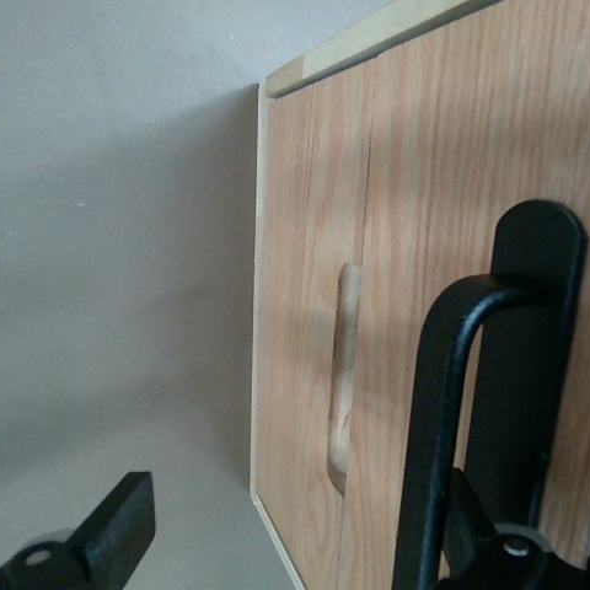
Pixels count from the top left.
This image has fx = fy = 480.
Prompt: in my own camera frame should I move up or down so I'm pointing straight at the long black bar handle at column 440, row 406
Response: Move up in the image.

Prompt: How much more must the gripper move forward for its fingers to be level with the cut-out grip at column 347, row 369?
Response: Roughly 8.2 centimetres.

Prompt: What's the left-right separation from the fingertips to the cut-out grip at column 347, row 369?
Response: 2.3 centimetres right.

